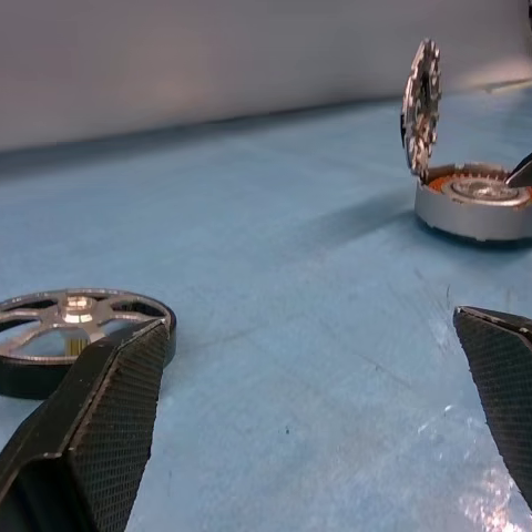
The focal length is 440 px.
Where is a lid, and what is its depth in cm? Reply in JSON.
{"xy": [428, 110], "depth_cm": 32.6}
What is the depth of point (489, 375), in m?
0.09
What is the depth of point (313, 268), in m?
0.28
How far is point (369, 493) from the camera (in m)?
0.15
